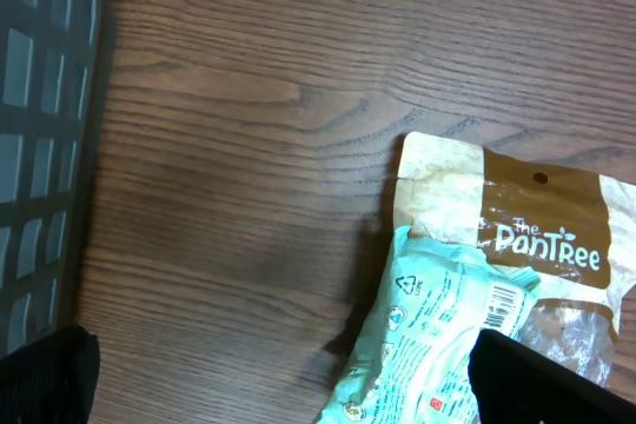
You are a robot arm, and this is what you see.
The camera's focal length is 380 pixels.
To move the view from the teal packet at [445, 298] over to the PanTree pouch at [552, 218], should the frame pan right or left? right
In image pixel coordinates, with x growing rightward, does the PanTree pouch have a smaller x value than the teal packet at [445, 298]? no
